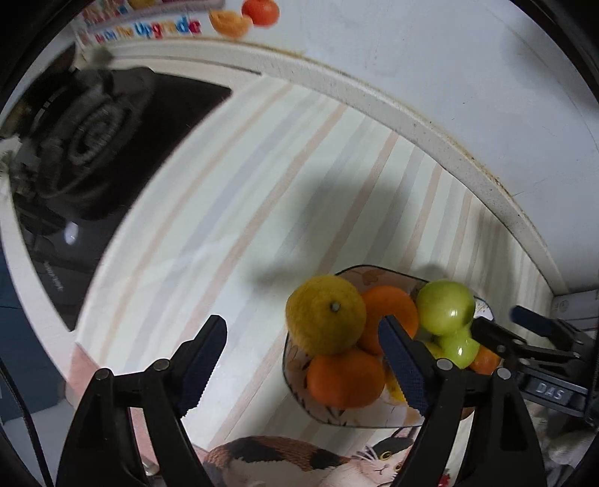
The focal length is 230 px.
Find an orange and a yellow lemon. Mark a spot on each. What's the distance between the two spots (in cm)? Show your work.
Orange: pixel (348, 379), depth ≈ 14.6 cm
Yellow lemon: pixel (325, 311), depth ≈ 13.7 cm
Gap in the image plane ≈ 5.8 cm
Depth gap = 14.6 - 13.7 = 0.9 cm
Total distance = sqrt(gap in the image plane^2 + depth gap^2) = sqrt(5.8^2 + 0.9^2) = 5.9 cm
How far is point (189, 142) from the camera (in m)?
0.238
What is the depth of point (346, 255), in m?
0.233
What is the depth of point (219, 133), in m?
0.244
